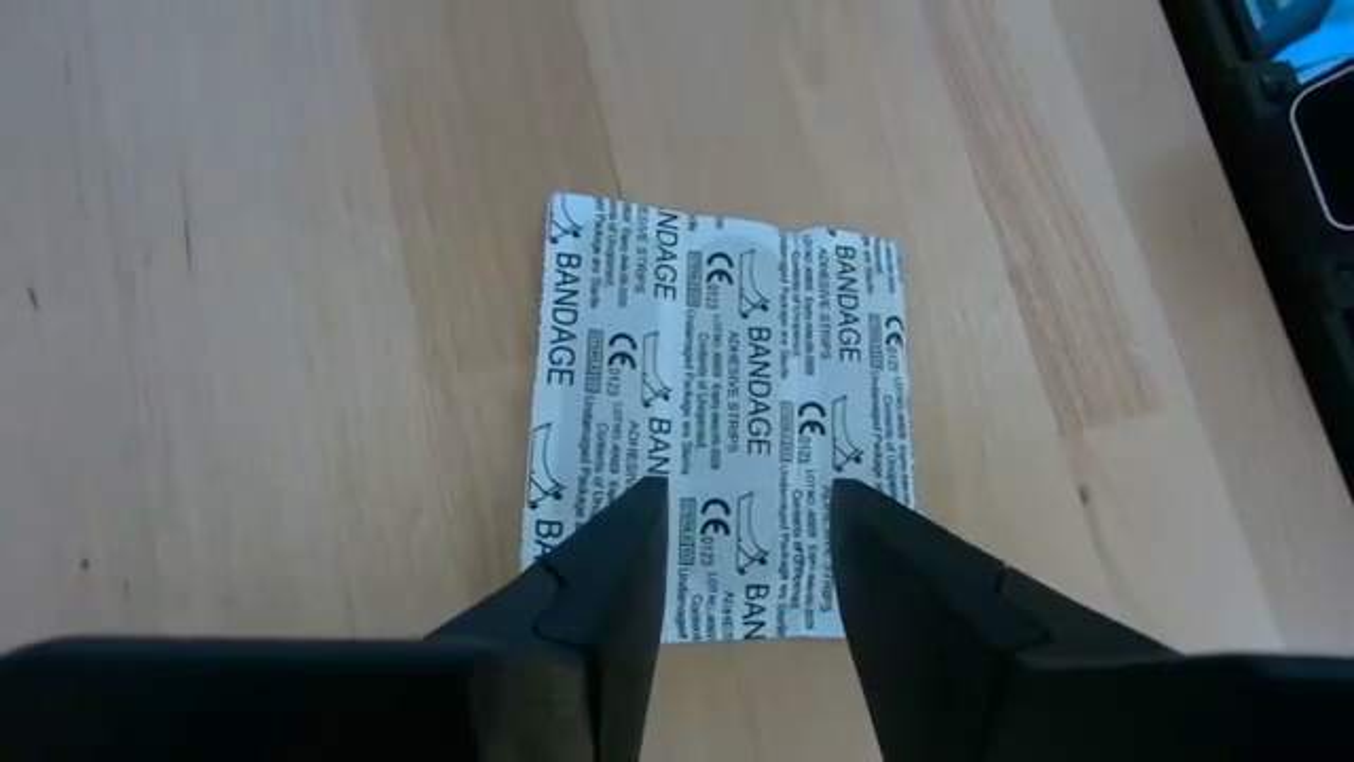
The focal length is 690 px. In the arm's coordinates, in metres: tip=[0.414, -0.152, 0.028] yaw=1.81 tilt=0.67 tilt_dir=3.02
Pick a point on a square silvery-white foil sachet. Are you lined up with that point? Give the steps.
Square silvery-white foil sachet: pixel (720, 413)
Where the gripper would land if lowered straight down: (693, 522)
Error right in the picture ~ 0.005 m
Error up in the picture ~ 0.022 m
Picture right, in the arm's axes = (cos(yaw), sin(yaw)) = (cos(1.81), sin(1.81)) = (-0.237, 0.972)
Picture up, in the arm's axes = (-sin(yaw), cos(yaw)) = (-0.972, -0.237)
Move = error right * picture right + error up * picture up = 0.005 * (-0.237, 0.972) + 0.022 * (-0.972, -0.237) = (-0.023, 0.000) m
New position = tip + move = (0.414, -0.152) + (-0.023, 0.000) = (0.391, -0.152) m
Distance to move = sqrt((-0.023)**2 + 0.000**2) = 0.023 m
Lined up (within 0.02 m)? 0.023 >= 0.02, so no
